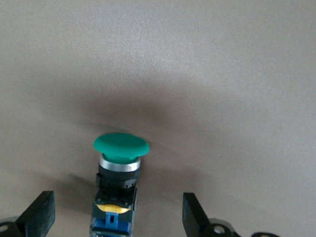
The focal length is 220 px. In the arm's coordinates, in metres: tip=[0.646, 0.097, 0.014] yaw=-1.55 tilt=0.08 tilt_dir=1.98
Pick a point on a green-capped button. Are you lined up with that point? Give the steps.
Green-capped button: at (121, 145)
Where the gripper would land: (120, 198)
Error right in the image ~ 0.002 m
Error up in the image ~ 0.042 m
Image right, in the arm's axes = (cos(yaw), sin(yaw)) = (cos(-1.55), sin(-1.55)) = (0.021, -1.000)
Image up, in the arm's axes = (-sin(yaw), cos(yaw)) = (1.000, 0.021)
Move = error right * image right + error up * image up = 0.002 * (0.021, -1.000) + 0.042 * (1.000, 0.021) = (0.042, -0.001) m
Goal = tip + move = (0.646, 0.097) + (0.042, -0.001) = (0.688, 0.096) m
Length of the move = sqrt(0.042**2 + (-0.001)**2) = 0.042 m
Lined up (within 0.02 m)? 0.042 >= 0.02, so no
